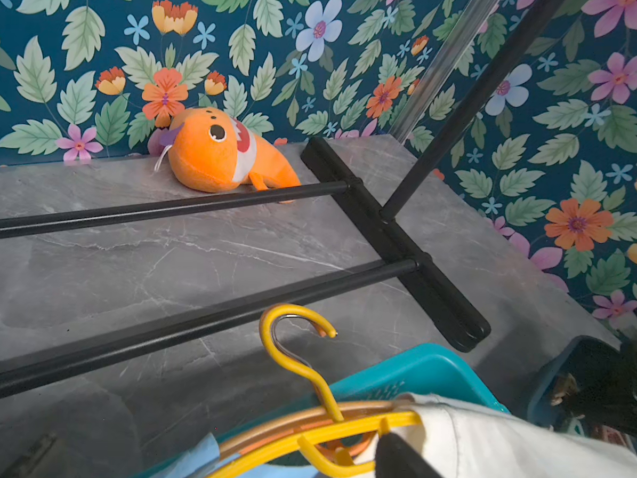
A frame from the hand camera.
how far apart the spot at pixel (361, 161) and the spot at pixel (444, 96)
(in m) Reply in plain English.
In the real scene, the spot at pixel (361, 161) and the spot at pixel (444, 96) are separated by 0.244 metres, point to point.
Find the distance between the spot at pixel (444, 96) and the camera. (in m) Reply in plain English.
The spot at pixel (444, 96) has a depth from the camera of 0.871 metres.
how far is it the spot at pixel (237, 39) to the spot at pixel (519, 199)
(in m) Reply in plain English.
In the real scene, the spot at pixel (237, 39) and the spot at pixel (519, 199) are separated by 0.598 metres, point to point.
